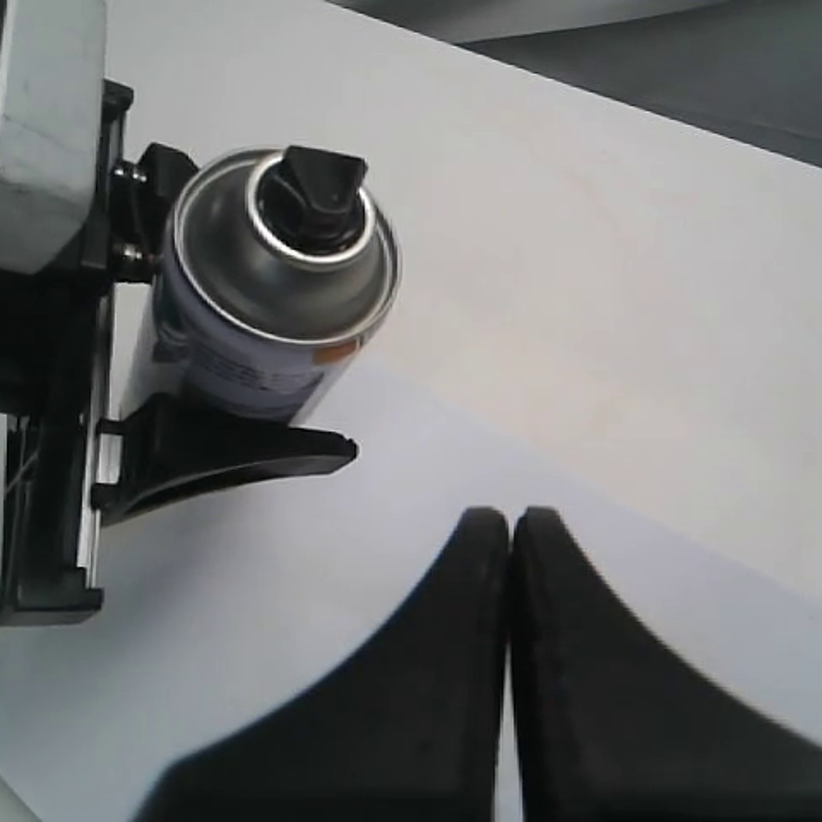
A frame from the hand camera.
### What move in the plane at right angles to the fingers makes the tool tip face the can located at (279, 298) head-on?
1. 53 mm right, 20 mm down 2. 53 mm left, 20 mm down 3. 53 mm right, 20 mm up 4. 53 mm left, 20 mm up
4. 53 mm left, 20 mm up

### how far forward must the claw go to be level with the can located at (279, 298)
1. 194 mm 2. 97 mm 3. 386 mm
2. 97 mm

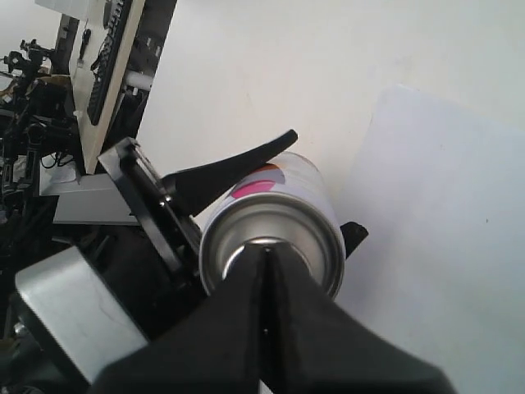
### What move in the plane at right angles to the fingers makes the tool tip face the spray can located at (283, 209) head-on?
6 mm right, 16 mm up.

### how far forward must the claw go to be level with the spray can located at (283, 209)
1. 14 mm 2. 43 mm 3. 73 mm 4. 25 mm
4. 25 mm

